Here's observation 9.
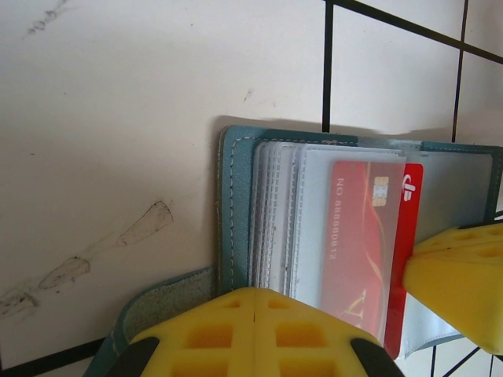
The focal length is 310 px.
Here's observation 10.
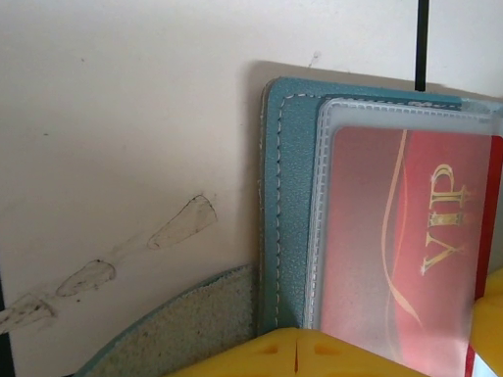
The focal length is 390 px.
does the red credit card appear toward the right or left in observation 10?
right
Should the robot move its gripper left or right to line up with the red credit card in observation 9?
right
